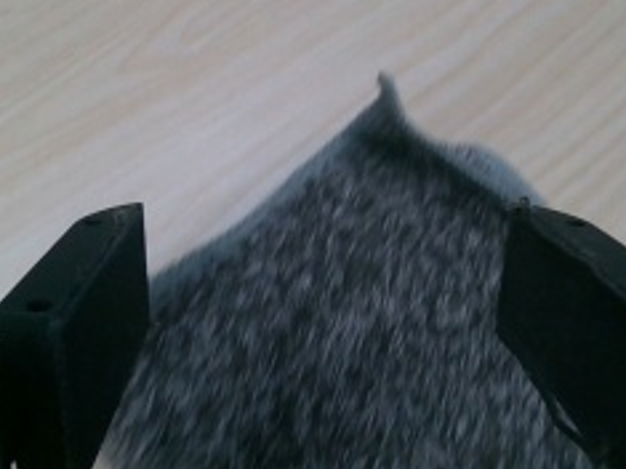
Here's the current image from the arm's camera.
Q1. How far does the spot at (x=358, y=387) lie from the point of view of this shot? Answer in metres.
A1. 0.165

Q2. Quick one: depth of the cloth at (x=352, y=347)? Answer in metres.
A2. 0.169

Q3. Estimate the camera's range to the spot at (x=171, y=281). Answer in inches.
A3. 6.8

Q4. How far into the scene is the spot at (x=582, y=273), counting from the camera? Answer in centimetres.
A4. 8.4

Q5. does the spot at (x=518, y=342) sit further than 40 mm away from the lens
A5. Yes

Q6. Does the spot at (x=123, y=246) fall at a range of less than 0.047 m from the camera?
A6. No

